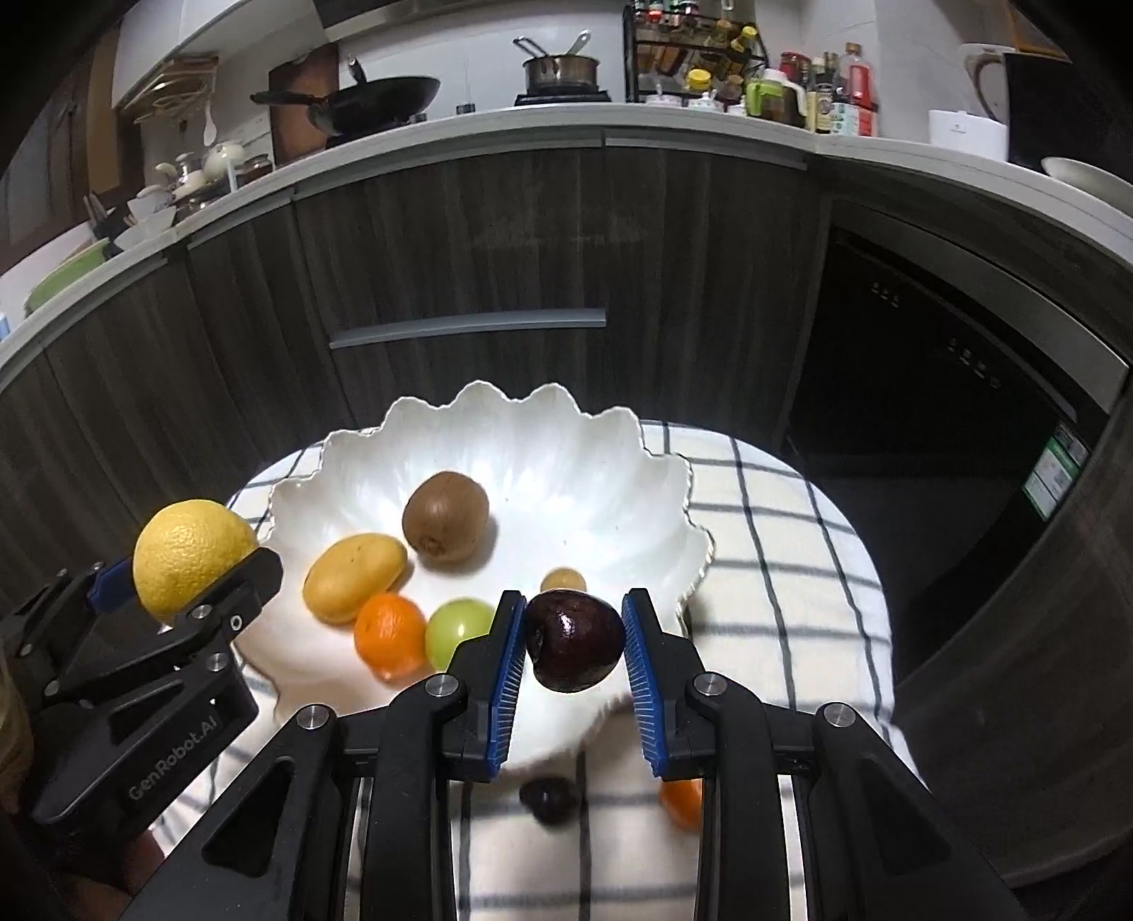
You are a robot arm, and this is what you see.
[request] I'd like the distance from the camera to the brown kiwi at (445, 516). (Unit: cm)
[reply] Roughly 26.0 cm.
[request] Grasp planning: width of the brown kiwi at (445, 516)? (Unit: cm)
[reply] About 5.6 cm, judging by the image.
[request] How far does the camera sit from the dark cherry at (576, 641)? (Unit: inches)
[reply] Depth: 4.1 in.
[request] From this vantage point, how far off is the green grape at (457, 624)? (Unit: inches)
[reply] The camera is 8.0 in from the green grape at (457, 624).
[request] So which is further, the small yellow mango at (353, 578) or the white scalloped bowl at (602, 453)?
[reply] The white scalloped bowl is farther.
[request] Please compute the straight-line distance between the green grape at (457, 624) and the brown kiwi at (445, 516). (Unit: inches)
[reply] I get 3.1 in.
